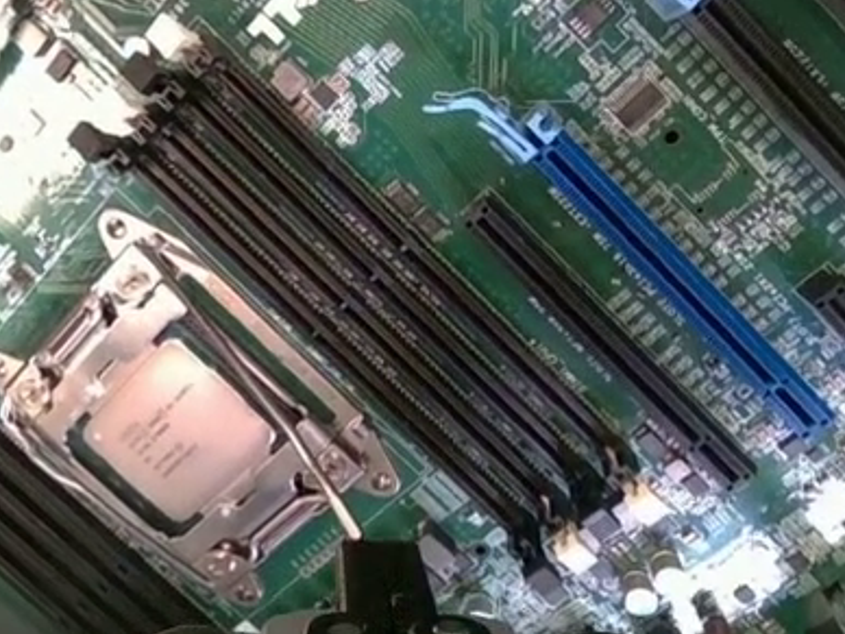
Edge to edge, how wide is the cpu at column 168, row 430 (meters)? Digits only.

0.041

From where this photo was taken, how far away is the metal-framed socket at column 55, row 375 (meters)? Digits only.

0.230

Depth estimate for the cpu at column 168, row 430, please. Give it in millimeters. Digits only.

223

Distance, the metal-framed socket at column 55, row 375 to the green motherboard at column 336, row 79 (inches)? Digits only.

4.3

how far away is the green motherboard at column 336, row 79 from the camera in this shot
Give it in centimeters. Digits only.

19.3

